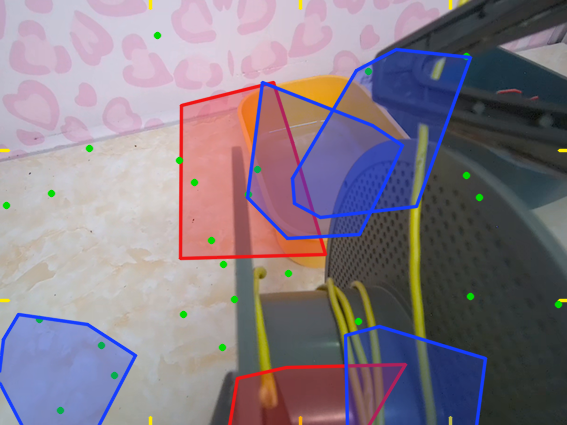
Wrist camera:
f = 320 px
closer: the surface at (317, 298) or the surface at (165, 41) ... the surface at (317, 298)
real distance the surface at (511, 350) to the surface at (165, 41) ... 49.5 centimeters
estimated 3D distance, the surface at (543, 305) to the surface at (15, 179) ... 56.0 centimeters
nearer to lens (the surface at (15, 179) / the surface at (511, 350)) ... the surface at (511, 350)
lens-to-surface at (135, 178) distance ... 41.1 centimeters
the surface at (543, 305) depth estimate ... 7.4 centimeters
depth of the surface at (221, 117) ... 49.6 centimeters
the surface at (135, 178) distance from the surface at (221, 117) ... 16.5 centimeters
